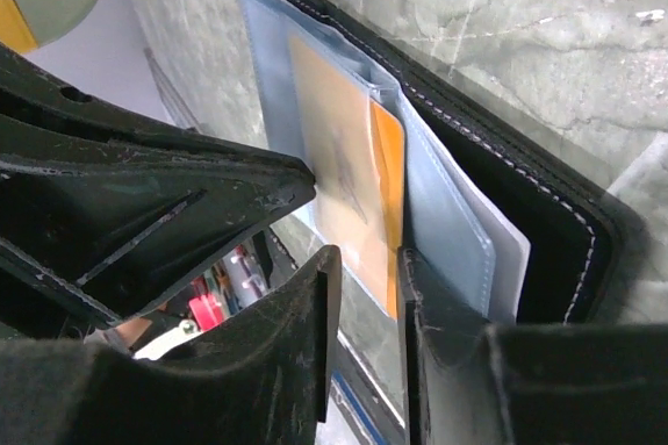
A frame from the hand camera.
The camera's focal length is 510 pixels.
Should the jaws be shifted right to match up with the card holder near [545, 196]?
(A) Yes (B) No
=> (A)
